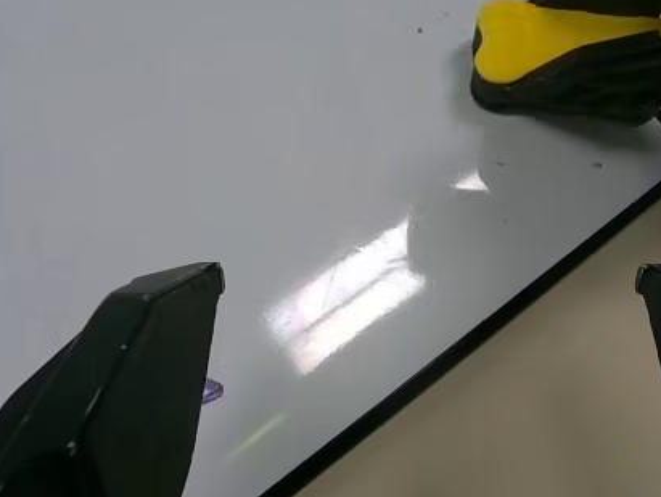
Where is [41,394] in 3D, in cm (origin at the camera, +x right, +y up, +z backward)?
(-2.9, -1.5, -6.6)

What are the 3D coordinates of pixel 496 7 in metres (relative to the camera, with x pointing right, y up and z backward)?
(0.057, 0.083, -0.212)

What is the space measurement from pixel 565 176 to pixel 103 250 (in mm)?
148

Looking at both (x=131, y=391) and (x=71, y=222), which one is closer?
(x=131, y=391)

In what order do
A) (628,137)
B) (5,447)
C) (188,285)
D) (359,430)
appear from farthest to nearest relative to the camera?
1. (628,137)
2. (359,430)
3. (188,285)
4. (5,447)

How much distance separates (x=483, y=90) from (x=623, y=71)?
0.152 ft

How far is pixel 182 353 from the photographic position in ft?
0.281

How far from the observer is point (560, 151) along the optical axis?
217 millimetres

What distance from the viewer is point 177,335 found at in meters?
0.084

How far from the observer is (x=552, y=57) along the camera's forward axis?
7.99 inches

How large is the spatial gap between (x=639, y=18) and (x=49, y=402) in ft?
0.705

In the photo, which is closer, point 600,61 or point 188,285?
point 188,285

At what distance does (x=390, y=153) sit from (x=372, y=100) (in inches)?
0.83

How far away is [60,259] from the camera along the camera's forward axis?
161 millimetres

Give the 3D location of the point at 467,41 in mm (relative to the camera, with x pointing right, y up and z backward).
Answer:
(51, 77, -230)

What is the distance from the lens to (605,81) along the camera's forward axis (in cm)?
18.7

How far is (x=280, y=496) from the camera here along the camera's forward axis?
0.150 metres

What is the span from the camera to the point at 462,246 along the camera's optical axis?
0.191 meters

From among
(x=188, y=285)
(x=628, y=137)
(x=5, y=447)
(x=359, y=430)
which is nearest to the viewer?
(x=5, y=447)

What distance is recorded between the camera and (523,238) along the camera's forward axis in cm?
19.7

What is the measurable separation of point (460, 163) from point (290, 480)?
11.2 cm
